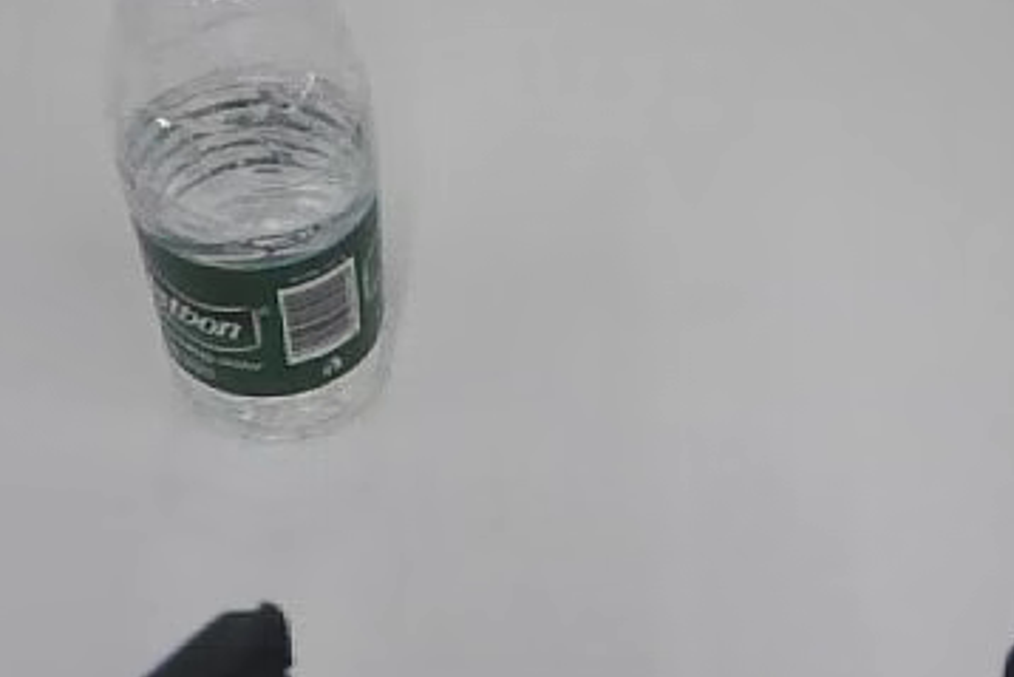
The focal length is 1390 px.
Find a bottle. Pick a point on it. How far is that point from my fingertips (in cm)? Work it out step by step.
Where the fingertips would meet: at (639, 656), depth ≈ 12.1 cm
Bottle: at (253, 134), depth ≈ 30.9 cm
Ahead = object depth - fingertip depth = 30.9 - 12.1 = 18.8 cm
Right of the fingertips ≈ -8.7 cm
Down from the fingertips ≈ -7.7 cm
Distance = sqrt(ahead^2 + right^2 + down^2) = sqrt(18.8^2 + (-8.7)^2 + (-7.7)^2) = 22.1 cm
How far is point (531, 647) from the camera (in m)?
0.360
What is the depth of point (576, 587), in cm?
37.1
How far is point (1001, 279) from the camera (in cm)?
45.6
